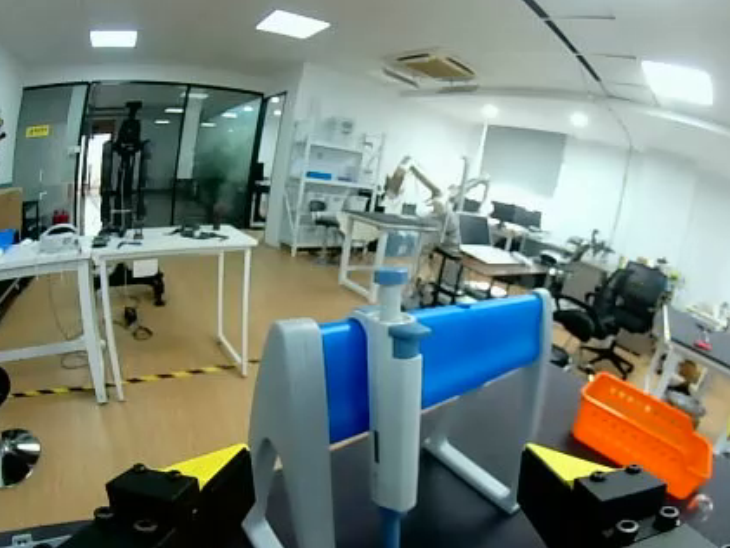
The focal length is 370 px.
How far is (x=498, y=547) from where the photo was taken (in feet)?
1.025

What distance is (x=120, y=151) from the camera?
7.290ft

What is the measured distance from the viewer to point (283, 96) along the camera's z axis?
4.776 metres

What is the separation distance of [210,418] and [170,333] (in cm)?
94.5

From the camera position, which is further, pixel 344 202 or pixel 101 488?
pixel 344 202

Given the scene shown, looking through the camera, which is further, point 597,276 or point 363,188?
point 363,188

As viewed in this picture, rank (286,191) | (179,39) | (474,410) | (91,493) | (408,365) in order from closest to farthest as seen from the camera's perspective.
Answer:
1. (408,365)
2. (474,410)
3. (91,493)
4. (179,39)
5. (286,191)

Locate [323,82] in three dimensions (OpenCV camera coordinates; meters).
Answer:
(-0.575, -2.577, 4.443)

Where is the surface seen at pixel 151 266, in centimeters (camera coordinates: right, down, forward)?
(-171.7, -10.6, 262.1)

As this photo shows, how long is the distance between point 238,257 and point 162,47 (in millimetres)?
3018

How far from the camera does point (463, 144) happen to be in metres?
6.086

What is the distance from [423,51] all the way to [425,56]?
0.086m

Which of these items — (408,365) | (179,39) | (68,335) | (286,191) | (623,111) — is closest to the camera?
(408,365)

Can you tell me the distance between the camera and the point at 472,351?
271 mm

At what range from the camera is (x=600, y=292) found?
6.958 ft

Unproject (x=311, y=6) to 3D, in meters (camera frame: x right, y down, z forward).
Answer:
(-0.497, -2.371, 2.584)

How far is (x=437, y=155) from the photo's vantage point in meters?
5.815

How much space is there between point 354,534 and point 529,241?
5.396m

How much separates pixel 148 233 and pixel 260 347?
102.5 cm

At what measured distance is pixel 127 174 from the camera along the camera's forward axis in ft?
7.556

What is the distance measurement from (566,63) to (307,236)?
359.4 cm

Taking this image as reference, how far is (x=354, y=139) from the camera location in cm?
489.5

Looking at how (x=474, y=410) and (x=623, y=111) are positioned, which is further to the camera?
(x=623, y=111)
